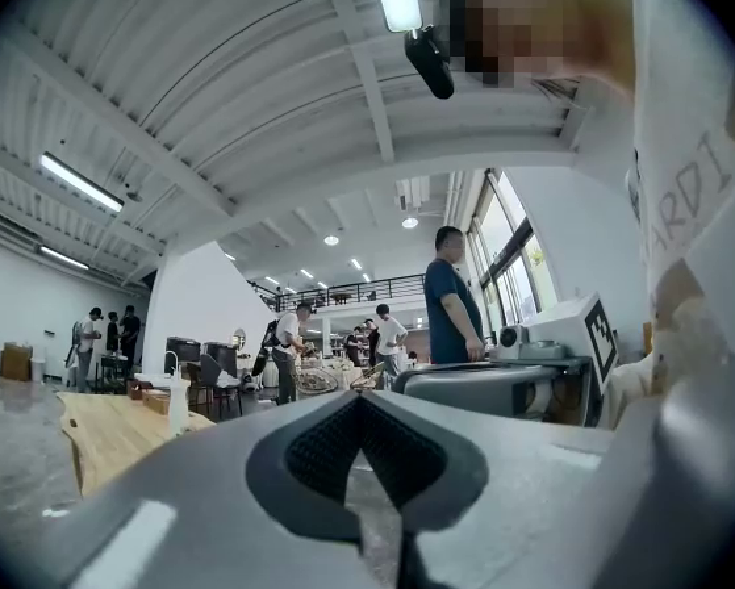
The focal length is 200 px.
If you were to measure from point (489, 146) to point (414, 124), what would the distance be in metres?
0.728

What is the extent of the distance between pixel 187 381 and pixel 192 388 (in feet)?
2.185

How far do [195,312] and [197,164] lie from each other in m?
2.793

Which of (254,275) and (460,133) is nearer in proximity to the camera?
(460,133)

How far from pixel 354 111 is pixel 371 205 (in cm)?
539.7

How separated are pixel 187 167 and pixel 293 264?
22.057ft

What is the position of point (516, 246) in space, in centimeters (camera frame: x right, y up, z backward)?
(290.8, 92.2, -335.0)

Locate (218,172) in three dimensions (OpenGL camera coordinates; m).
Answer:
(-1.550, 1.288, -1.572)

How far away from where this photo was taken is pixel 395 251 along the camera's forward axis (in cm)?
735.8

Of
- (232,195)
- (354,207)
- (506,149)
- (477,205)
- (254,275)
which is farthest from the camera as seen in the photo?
(254,275)

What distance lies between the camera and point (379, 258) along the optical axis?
7.428 m

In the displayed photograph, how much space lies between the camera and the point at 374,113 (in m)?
1.146

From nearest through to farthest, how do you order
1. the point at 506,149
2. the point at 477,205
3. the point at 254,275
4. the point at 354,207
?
the point at 506,149
the point at 477,205
the point at 354,207
the point at 254,275

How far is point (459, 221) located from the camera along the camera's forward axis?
5.787 m

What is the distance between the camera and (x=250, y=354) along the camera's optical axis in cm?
454.3

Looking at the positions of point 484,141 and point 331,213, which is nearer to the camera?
point 484,141

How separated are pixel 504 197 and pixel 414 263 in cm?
393.9

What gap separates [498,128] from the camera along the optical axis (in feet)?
4.507

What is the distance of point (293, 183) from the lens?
71.40 inches

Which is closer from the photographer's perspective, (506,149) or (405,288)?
(506,149)

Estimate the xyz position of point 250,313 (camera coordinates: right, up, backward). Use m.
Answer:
(-3.160, -0.530, -4.860)

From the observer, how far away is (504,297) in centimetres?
441.6

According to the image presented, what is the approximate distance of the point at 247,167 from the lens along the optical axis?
1.617 metres
